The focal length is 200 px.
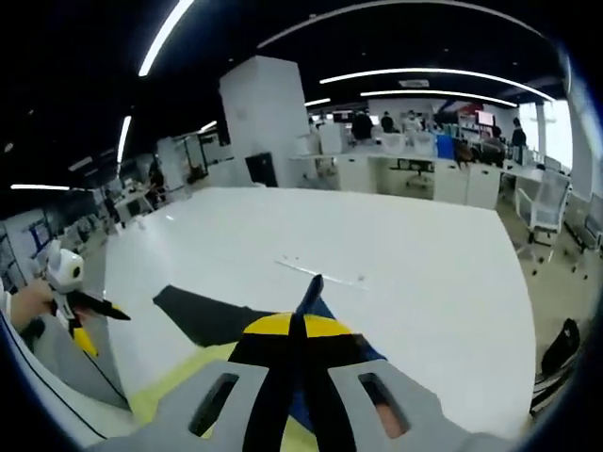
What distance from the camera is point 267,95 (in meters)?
2.583

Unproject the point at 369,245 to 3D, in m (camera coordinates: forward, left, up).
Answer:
(0.567, -0.211, -0.056)

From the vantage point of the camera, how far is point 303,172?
3.254 metres

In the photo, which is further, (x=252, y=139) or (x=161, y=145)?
(x=161, y=145)

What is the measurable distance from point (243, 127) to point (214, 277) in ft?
10.039

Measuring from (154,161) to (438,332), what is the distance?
6376 mm

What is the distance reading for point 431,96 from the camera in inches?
153.38

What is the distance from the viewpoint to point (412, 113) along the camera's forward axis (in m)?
4.535

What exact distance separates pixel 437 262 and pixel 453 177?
174.3 centimetres

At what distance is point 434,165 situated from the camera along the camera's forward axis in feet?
5.377

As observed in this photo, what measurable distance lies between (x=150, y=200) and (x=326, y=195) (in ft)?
17.574

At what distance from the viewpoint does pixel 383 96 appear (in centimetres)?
470.0

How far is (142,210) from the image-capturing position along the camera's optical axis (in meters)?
4.165

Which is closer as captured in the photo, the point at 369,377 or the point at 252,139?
the point at 369,377

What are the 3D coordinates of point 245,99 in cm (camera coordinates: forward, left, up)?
(267.3, 85.7, 205.0)

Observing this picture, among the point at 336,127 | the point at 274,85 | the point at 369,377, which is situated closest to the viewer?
the point at 369,377

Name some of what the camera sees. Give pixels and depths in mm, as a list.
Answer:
- grey sleeve (203, 314): 412 mm

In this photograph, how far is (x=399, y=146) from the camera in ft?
6.141
